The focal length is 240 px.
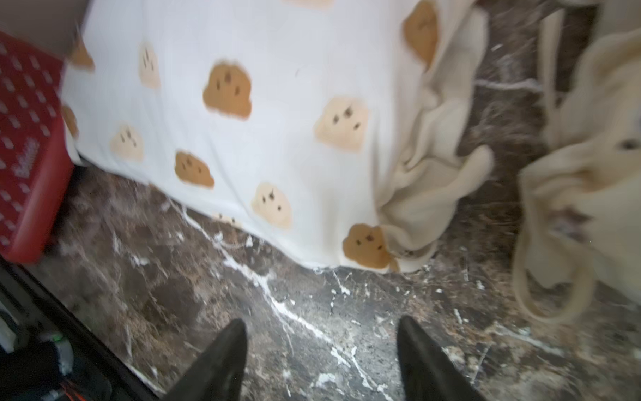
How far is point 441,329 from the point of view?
19.1cm

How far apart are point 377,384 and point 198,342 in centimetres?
18.7

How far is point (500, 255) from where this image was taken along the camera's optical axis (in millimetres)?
184

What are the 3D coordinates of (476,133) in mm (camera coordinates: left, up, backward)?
(-129, 52, -195)

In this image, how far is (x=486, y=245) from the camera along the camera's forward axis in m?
0.187

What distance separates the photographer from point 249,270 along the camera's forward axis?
0.810 ft

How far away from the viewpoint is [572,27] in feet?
0.590

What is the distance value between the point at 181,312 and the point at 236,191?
17.2 cm

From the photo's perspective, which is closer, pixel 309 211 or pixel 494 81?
pixel 309 211

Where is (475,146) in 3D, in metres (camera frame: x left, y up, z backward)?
(-0.128, 0.042, -0.195)

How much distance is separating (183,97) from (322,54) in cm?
11.3

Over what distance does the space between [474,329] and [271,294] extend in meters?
0.175

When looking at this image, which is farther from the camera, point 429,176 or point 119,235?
point 119,235

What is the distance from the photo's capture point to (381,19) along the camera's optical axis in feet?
0.449

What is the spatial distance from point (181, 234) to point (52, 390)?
251 mm

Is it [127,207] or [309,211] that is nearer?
[309,211]

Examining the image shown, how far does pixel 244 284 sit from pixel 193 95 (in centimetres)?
17.1

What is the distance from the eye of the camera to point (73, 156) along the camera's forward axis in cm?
31.3

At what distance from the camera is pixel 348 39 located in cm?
14.1

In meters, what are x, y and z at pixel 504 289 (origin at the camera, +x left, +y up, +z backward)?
(-0.139, -0.063, -0.181)

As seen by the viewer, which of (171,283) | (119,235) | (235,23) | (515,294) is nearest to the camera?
(235,23)

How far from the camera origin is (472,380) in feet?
0.595

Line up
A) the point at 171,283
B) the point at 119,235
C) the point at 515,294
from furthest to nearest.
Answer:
1. the point at 119,235
2. the point at 171,283
3. the point at 515,294
